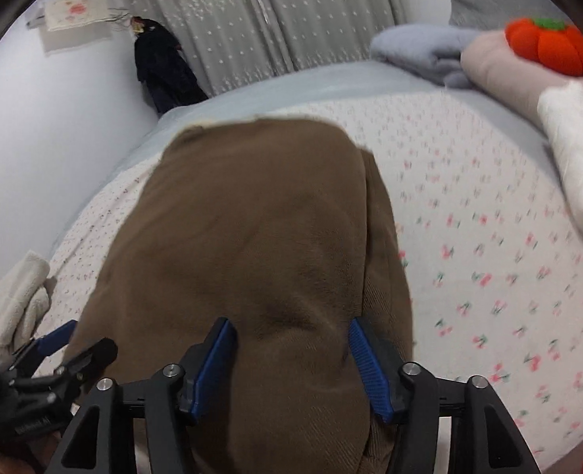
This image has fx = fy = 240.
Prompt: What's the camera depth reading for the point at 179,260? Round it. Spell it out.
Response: thirteen centimetres

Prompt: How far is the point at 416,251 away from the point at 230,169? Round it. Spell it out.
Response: sixteen centimetres

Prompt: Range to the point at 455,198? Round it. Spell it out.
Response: twenty-two centimetres

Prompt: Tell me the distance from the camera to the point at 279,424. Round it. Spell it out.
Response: seven centimetres

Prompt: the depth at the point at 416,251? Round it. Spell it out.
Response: nineteen centimetres

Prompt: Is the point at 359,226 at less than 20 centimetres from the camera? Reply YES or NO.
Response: YES

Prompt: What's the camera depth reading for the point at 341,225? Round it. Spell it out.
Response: thirteen centimetres

